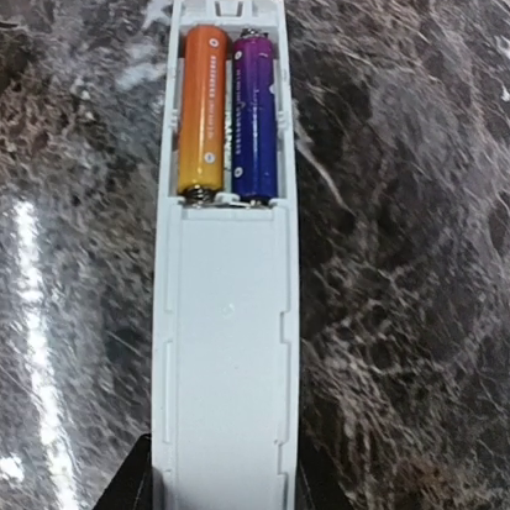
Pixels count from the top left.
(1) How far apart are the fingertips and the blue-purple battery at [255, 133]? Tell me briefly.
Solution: About 7.5 centimetres from the blue-purple battery at [255, 133].
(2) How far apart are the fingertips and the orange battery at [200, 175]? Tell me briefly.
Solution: About 6.6 centimetres from the orange battery at [200, 175].
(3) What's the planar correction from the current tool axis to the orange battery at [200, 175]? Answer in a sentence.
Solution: The in-plane displacement from the gripper axis to the orange battery at [200, 175] amounts to 0.5 centimetres to the left and 6.2 centimetres up.
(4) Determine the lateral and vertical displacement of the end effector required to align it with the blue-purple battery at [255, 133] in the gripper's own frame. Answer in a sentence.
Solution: Move 0.6 centimetres to the right and 6.9 centimetres up.
